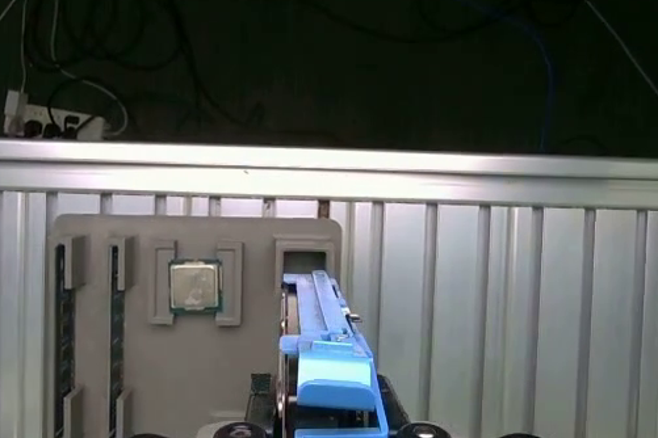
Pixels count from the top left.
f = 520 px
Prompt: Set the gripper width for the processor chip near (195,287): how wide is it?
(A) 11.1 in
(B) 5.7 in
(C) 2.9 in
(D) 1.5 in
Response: D

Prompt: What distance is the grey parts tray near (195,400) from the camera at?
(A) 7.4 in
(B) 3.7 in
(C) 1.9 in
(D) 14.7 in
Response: D

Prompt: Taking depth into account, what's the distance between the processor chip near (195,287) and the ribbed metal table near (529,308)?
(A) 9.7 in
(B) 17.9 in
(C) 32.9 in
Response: A

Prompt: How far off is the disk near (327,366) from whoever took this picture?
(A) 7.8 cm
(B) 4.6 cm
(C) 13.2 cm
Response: C

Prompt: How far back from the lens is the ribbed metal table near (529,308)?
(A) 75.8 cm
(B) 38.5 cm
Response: B

